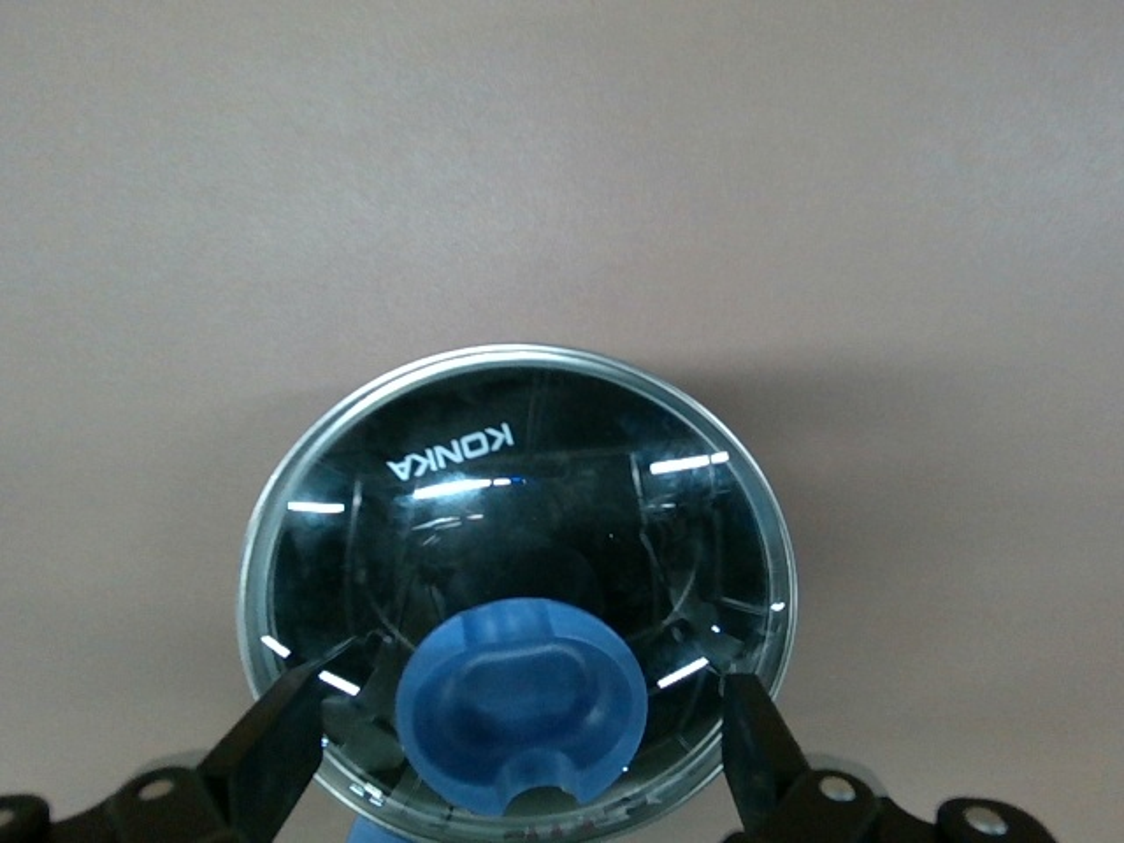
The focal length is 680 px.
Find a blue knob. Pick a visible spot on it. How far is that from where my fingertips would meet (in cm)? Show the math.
Where the fingertips would meet: at (524, 686), depth ≈ 16.4 cm
Blue knob: at (517, 699), depth ≈ 16.7 cm
Ahead = object depth - fingertip depth = 16.7 - 16.4 = 0.3 cm
Right of the fingertips ≈ -0.2 cm
Down from the fingertips ≈ 0.5 cm
Straight-line distance = √(ahead² + right² + down²) = √(0.3² + (-0.2)² + 0.5²) = 0.6 cm
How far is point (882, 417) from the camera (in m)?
0.302
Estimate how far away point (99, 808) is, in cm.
10.5
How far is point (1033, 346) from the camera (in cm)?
30.0
